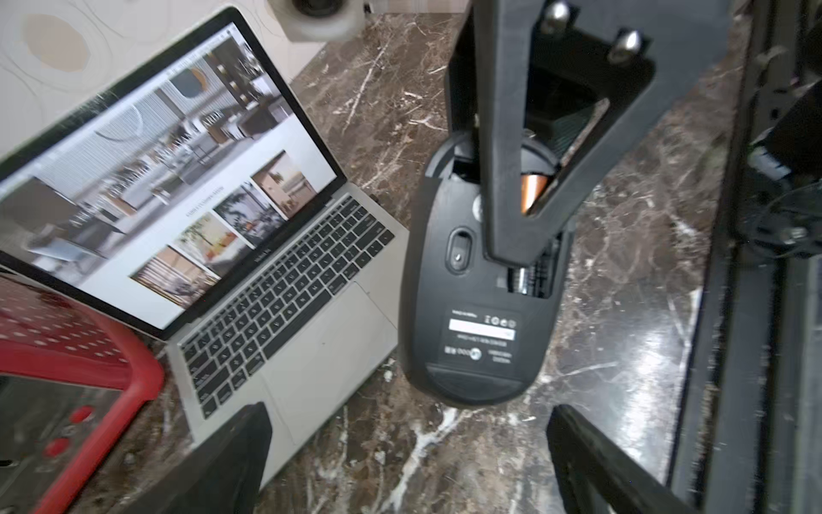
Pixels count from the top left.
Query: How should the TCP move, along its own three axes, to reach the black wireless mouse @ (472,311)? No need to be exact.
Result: right 2 cm, then up 3 cm, then forward 2 cm
